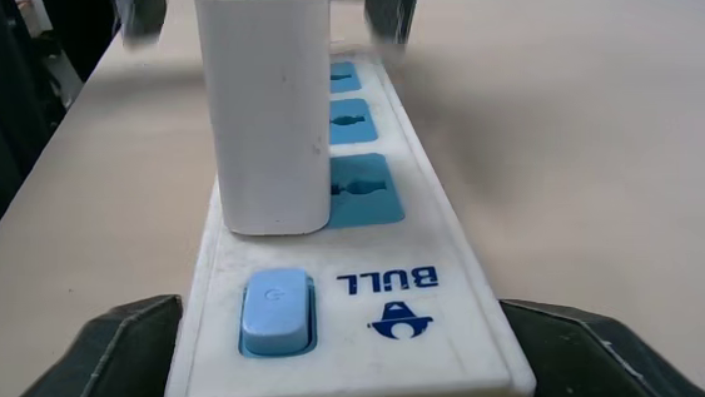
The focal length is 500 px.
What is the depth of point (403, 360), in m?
0.075
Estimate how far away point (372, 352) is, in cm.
7.6
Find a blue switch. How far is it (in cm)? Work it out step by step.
Position in the image: (277, 313)
Opposite edges: (242, 312), (311, 312)
Apparent size = 311 - 242 = 69 px
Actual size ≈ 1.1 cm
Depth = focal length × actual size / apparent size = 500 × 1.1 / 69 = 8.0 cm
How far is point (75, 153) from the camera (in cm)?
22.9
